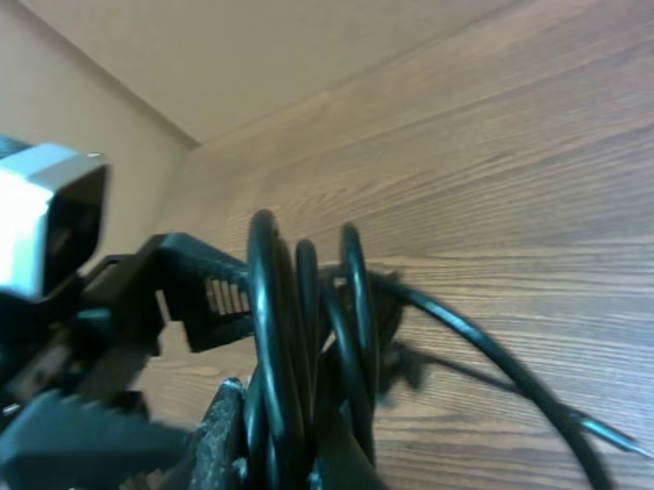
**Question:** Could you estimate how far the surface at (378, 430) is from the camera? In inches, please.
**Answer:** It's 17.4 inches away.

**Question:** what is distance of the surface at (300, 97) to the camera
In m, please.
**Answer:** Somewhere near 0.871 meters.

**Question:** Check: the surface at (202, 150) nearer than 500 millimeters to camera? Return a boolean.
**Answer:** False

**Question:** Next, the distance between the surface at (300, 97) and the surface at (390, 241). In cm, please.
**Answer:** About 45.2 centimeters, straight-line.

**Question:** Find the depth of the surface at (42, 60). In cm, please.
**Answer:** Roughly 91.0 centimeters from the viewpoint.

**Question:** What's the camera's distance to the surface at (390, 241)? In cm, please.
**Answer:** Estimated at 54.8 centimeters.

